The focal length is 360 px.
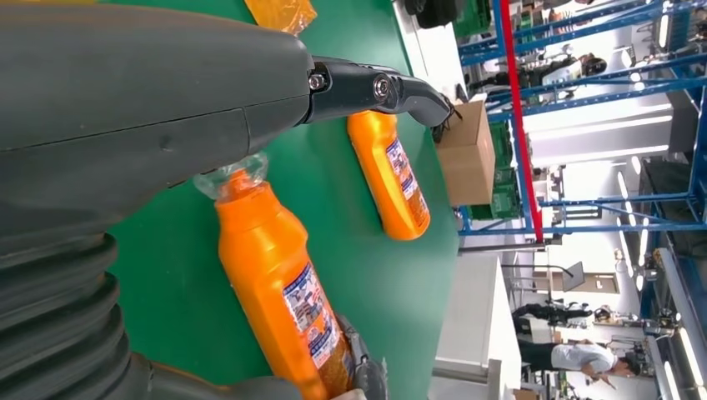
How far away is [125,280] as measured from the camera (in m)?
0.272

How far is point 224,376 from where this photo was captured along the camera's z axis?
0.345 metres

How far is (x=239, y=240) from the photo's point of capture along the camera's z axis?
1.019 ft
